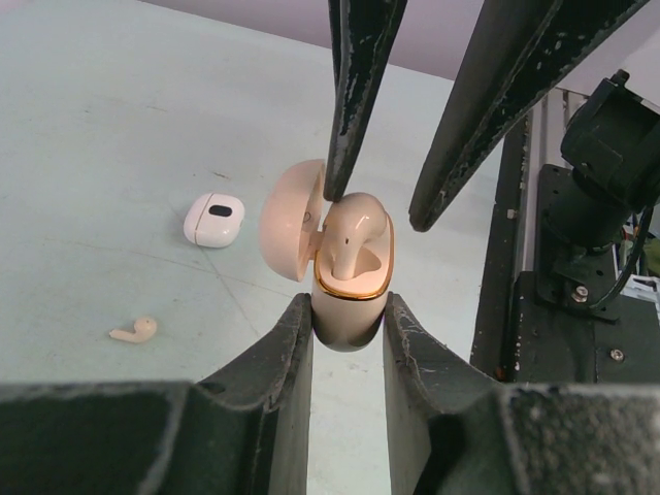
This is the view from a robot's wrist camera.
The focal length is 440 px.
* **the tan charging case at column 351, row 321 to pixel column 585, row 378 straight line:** 279 millimeters
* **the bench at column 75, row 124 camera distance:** 485 millimeters
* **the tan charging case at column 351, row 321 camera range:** 124 millimeters
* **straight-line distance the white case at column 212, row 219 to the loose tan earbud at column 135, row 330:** 106 millimeters
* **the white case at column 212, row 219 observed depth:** 373 millimeters
